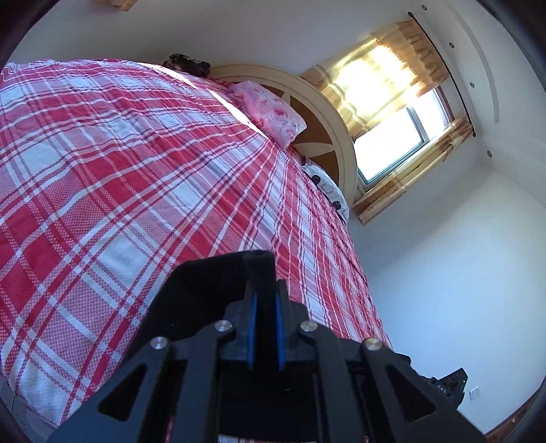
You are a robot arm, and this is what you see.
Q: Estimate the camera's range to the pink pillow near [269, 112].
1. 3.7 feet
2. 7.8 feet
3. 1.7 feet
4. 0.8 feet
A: 1.
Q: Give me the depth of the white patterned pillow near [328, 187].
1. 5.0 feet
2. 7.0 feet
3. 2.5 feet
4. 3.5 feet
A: 1.
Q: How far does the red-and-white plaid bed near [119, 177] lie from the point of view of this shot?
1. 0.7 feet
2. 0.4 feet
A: 1.
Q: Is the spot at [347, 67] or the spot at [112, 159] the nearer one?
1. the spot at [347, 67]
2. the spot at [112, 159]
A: 2.
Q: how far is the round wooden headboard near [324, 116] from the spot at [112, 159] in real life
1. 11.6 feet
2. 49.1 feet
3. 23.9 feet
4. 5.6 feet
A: 4.
